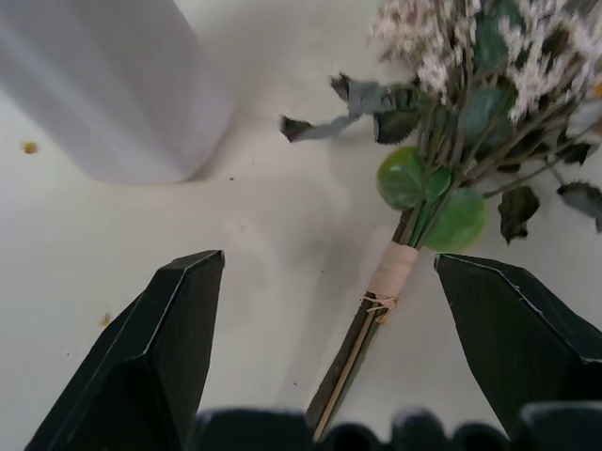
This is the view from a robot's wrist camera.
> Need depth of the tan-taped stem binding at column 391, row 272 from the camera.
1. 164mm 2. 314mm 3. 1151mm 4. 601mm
1
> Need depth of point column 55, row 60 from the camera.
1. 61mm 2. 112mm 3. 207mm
2
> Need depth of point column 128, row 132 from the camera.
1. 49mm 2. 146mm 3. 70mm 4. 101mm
2
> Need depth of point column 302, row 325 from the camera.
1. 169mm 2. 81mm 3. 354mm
1
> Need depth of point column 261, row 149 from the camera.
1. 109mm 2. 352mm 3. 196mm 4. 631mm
3
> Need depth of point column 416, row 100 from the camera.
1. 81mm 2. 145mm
2
